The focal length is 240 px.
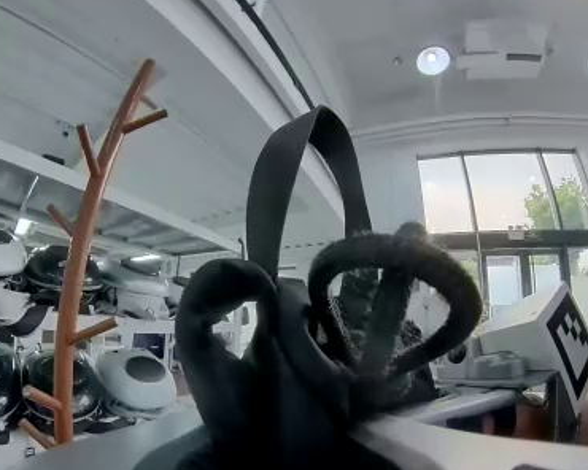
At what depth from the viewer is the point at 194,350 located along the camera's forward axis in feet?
0.24

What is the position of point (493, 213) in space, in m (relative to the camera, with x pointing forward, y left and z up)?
(3.866, -3.725, 0.554)

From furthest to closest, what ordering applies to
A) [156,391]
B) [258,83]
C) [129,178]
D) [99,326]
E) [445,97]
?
[445,97], [129,178], [258,83], [156,391], [99,326]

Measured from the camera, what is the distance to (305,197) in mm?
2477

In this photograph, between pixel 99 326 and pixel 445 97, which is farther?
pixel 445 97

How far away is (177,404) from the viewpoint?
89.3 cm

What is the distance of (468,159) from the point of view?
13.914ft

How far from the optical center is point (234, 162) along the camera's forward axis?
7.615 ft

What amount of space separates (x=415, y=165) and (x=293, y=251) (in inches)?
116.16

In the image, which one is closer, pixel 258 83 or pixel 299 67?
pixel 258 83

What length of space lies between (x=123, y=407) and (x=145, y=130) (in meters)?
2.08

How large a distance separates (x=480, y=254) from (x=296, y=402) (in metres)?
5.03

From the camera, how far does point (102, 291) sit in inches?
32.85

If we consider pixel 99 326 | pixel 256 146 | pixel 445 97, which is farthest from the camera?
pixel 445 97

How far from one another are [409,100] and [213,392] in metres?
5.22

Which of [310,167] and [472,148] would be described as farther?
[472,148]

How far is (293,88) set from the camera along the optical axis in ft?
5.73

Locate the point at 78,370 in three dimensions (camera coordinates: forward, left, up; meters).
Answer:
(0.624, 0.825, -0.474)

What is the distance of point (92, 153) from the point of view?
1.137ft

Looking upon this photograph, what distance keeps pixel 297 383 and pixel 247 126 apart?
6.094 feet

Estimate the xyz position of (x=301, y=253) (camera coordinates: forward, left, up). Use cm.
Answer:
(484.6, -14.6, -36.3)

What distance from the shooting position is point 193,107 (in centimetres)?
158.3

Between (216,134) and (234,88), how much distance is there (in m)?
0.64
